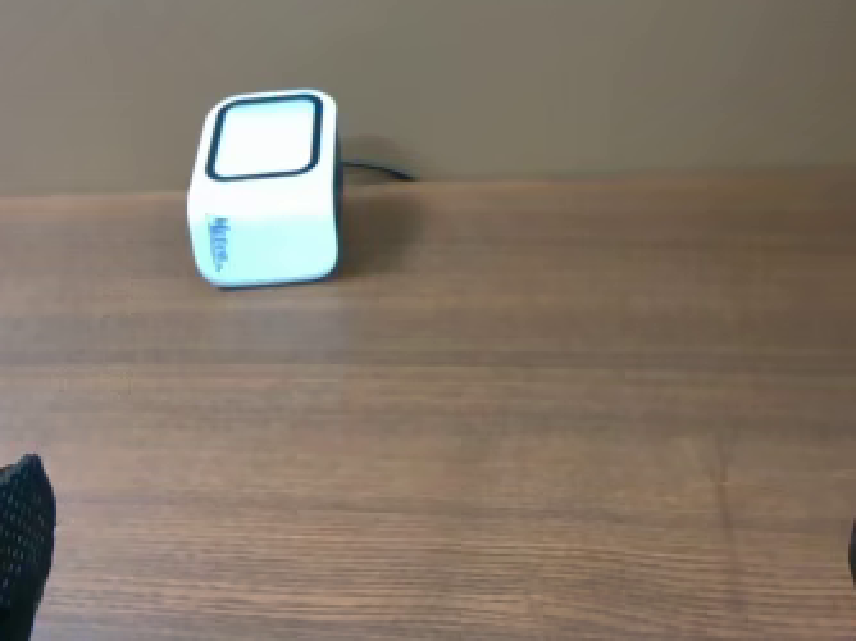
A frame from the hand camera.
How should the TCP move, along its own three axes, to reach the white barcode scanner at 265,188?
11.7 cm left, 13.1 cm down, 39.0 cm forward
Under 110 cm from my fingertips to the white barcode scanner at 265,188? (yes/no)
yes
